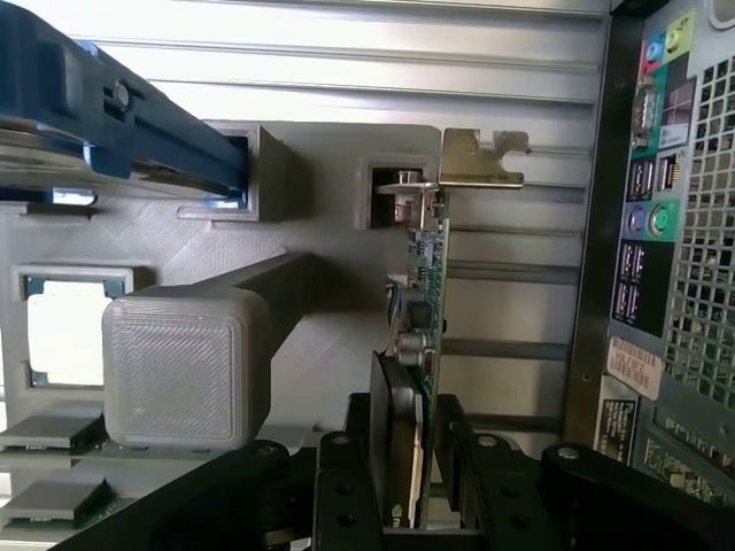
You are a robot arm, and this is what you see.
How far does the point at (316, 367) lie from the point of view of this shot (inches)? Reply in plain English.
The depth of the point at (316, 367) is 8.9 inches.
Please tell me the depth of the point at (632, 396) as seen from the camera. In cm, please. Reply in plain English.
The point at (632, 396) is at a depth of 21.3 centimeters.
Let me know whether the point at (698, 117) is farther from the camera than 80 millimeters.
Yes.
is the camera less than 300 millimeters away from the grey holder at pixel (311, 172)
Yes.
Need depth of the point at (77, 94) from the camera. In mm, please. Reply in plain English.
The point at (77, 94) appears at a camera distance of 77 millimeters.
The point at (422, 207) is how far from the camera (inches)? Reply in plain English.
From the lens, the point at (422, 207) is about 5.6 inches away.
